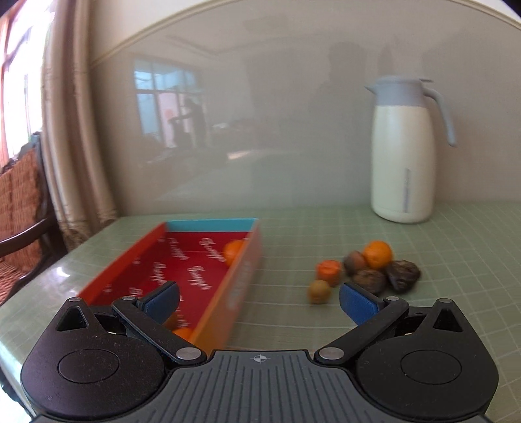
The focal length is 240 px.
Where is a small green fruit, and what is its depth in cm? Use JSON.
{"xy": [320, 291], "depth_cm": 24.6}
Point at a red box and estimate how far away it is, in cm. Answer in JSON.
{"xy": [137, 260], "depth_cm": 32.2}
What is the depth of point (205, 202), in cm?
62.8
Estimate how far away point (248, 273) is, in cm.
29.2
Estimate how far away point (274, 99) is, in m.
0.487
